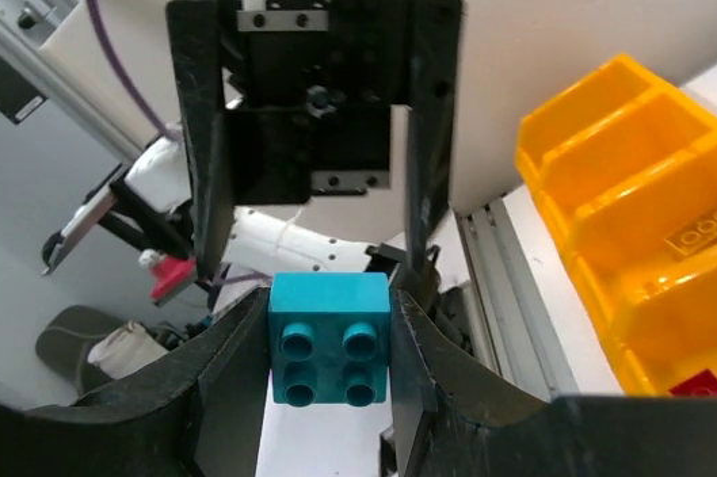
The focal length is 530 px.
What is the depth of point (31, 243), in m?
2.55
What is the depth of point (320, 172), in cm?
27.4
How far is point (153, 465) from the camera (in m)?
0.06
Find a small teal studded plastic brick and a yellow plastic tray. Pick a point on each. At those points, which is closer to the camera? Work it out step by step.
Small teal studded plastic brick: pixel (328, 316), depth: about 13.1 cm
Yellow plastic tray: pixel (653, 194), depth: about 46.2 cm
Compare the depths: 13.1 < 46.2
Closer: small teal studded plastic brick
